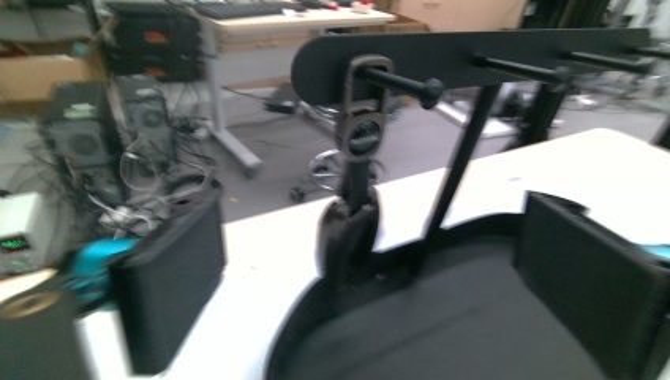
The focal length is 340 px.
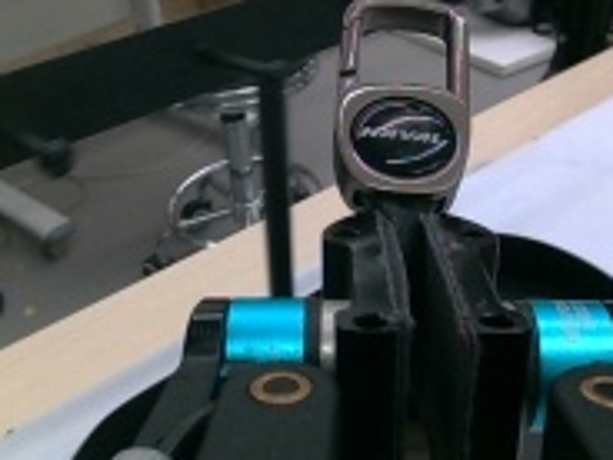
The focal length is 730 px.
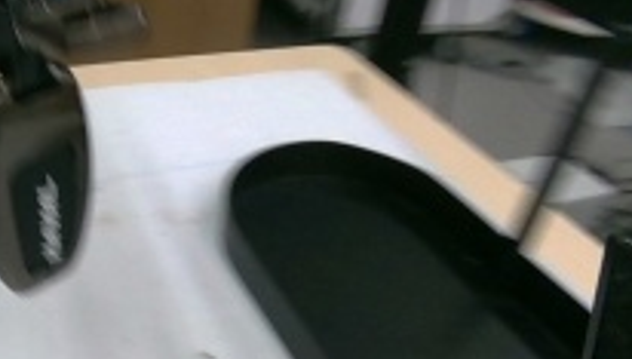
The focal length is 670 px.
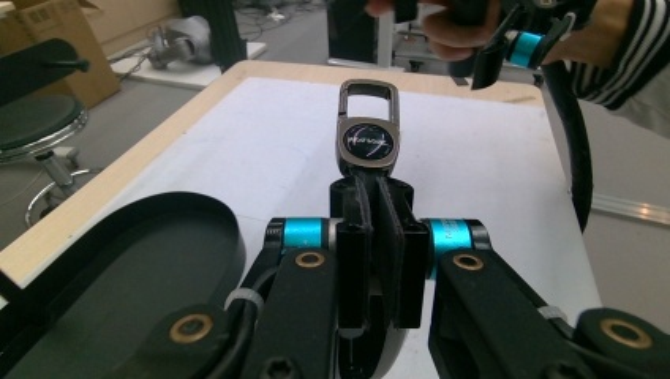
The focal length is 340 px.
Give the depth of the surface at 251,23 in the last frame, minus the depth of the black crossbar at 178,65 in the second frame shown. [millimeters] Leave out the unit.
2783
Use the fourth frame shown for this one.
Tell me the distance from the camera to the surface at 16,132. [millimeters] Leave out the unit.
903
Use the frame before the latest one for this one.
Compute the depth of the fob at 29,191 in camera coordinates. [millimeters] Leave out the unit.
190
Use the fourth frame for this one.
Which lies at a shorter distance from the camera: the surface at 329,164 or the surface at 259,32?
surface at 329,164
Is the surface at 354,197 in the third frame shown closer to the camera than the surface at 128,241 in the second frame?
yes
